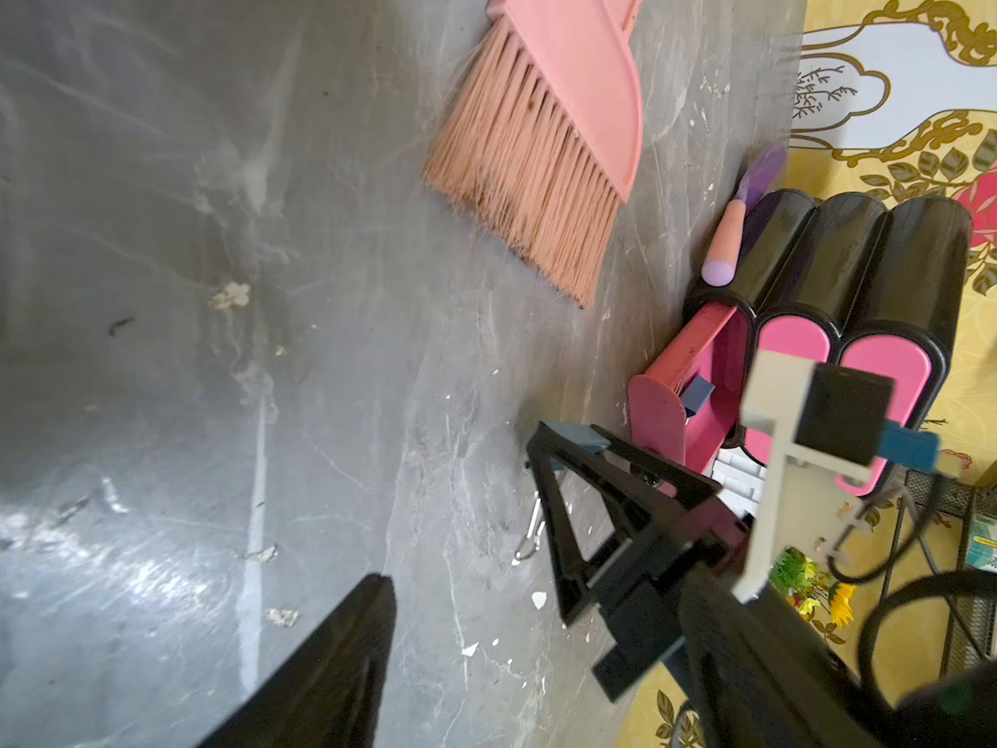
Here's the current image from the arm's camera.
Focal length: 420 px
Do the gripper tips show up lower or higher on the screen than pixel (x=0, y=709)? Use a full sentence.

The gripper tips are higher in the photo.

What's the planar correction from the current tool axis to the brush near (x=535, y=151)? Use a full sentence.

To line the gripper up with the brush near (x=535, y=151) in its own frame, it should move 2 mm right and 83 mm up.

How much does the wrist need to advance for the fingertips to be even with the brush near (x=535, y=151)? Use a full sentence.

Projected onto the approach axis, the distance from the fingertips to the brush near (x=535, y=151) comes to 129 mm.

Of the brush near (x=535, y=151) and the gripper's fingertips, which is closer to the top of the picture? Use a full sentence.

The brush near (x=535, y=151) is closer to the top edge than the gripper's fingertips.

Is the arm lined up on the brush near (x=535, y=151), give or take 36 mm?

No.

